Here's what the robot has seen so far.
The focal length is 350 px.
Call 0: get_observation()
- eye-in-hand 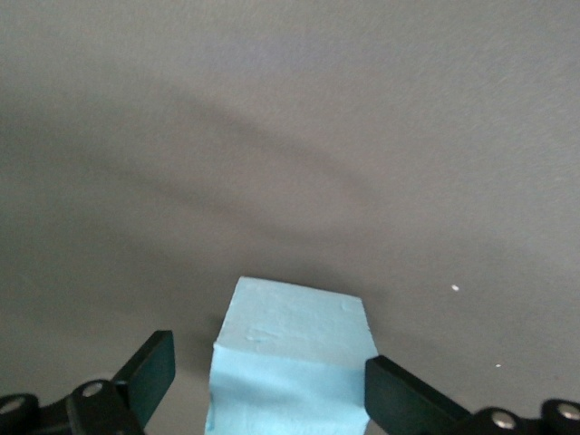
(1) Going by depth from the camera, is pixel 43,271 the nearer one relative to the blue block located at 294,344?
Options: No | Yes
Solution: No
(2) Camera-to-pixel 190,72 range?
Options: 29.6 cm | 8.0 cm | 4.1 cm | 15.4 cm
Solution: 15.4 cm
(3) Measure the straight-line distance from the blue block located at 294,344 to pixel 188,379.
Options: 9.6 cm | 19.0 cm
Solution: 9.6 cm
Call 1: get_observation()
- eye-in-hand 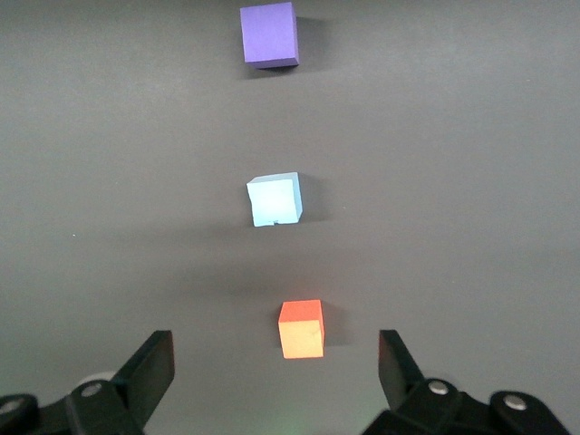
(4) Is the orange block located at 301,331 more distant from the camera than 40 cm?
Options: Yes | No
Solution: Yes
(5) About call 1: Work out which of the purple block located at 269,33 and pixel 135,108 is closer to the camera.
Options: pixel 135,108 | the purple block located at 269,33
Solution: the purple block located at 269,33
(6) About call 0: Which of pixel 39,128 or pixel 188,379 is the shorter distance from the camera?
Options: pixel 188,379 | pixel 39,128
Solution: pixel 39,128
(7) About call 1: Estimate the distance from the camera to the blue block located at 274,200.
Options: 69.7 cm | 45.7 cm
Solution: 45.7 cm
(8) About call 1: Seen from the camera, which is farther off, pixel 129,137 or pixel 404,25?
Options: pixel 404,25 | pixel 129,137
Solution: pixel 129,137
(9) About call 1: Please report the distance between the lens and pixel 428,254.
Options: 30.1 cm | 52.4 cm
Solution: 52.4 cm
